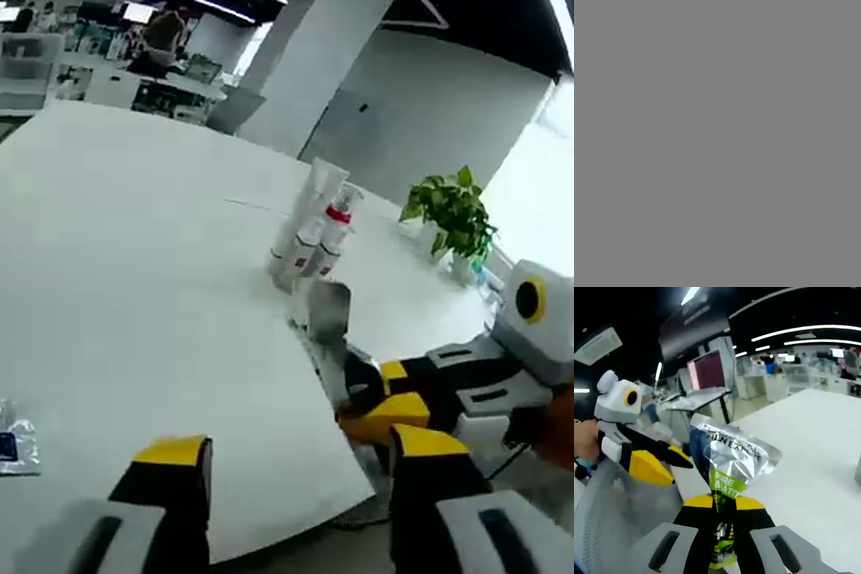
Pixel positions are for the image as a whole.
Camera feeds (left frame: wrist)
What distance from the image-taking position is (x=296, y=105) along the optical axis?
264.9 cm

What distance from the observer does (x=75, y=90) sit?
1.549 meters

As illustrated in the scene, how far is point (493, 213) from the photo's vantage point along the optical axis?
2090 mm

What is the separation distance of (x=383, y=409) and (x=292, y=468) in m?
0.154

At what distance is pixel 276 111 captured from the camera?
2636 millimetres

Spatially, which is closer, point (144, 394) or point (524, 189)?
point (144, 394)

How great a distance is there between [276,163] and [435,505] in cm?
111.9

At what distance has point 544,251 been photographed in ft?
5.717

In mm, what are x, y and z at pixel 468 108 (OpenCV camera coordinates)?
(1645, -1655, 2155)

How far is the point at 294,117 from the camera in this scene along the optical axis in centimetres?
273.5

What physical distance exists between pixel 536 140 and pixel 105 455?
2986 millimetres

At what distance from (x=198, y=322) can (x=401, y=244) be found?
90.2cm

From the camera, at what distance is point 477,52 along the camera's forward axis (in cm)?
198.5

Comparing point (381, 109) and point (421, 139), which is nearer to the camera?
point (421, 139)

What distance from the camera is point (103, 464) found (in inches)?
6.82

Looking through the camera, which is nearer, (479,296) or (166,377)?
(166,377)

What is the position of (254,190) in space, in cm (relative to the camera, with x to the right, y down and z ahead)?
(-8.0, -23.1, 72.6)
